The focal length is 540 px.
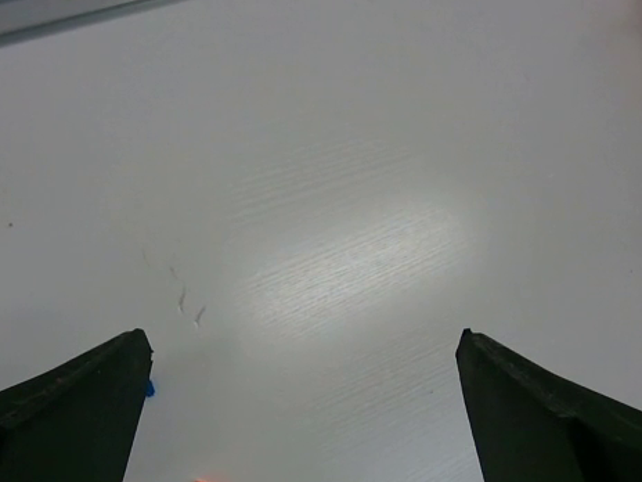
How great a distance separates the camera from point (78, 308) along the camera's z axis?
37.9 cm

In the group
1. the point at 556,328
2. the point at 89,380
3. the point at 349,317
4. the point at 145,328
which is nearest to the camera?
the point at 89,380

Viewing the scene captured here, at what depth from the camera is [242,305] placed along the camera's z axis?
0.41m

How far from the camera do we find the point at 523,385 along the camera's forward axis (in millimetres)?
101

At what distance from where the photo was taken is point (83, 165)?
1.294ft

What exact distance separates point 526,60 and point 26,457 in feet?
1.71

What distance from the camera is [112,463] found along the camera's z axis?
0.403 feet

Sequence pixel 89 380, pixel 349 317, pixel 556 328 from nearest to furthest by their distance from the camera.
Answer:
pixel 89 380, pixel 349 317, pixel 556 328

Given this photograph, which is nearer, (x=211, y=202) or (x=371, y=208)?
(x=211, y=202)

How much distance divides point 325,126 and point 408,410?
0.24m

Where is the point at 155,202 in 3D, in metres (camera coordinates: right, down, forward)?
(-0.122, -0.028, 0.403)

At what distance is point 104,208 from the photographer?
394 mm

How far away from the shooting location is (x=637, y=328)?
49.5 centimetres

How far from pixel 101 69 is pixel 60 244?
0.434 feet

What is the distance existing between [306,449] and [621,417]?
351mm

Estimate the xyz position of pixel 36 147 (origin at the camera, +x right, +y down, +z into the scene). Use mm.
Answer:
(-201, -66, 388)

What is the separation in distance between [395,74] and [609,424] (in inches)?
16.70

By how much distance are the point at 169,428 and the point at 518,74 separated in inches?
16.67

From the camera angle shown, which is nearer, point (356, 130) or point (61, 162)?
point (61, 162)

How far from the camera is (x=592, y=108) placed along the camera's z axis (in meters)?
0.52

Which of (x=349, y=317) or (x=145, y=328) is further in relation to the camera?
(x=349, y=317)

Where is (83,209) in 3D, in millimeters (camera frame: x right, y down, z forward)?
(-170, -22, 390)

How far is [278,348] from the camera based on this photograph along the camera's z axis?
41.0 centimetres
